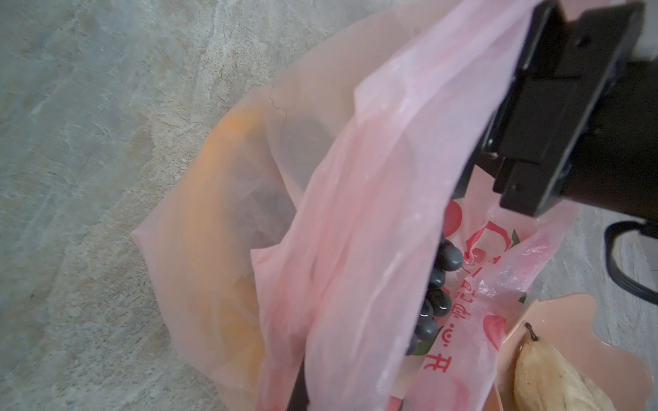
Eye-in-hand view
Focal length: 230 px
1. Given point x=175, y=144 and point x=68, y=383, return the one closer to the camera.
Point x=68, y=383 is nearer the lens.
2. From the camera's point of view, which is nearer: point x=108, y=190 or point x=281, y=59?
Point x=108, y=190 is nearer the lens.
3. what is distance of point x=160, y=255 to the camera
The camera is 149 millimeters from point x=160, y=255.
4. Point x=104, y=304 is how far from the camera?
Maybe 133 millimeters.
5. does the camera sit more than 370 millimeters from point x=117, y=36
no
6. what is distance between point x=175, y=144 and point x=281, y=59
Best guess: 131 millimeters.
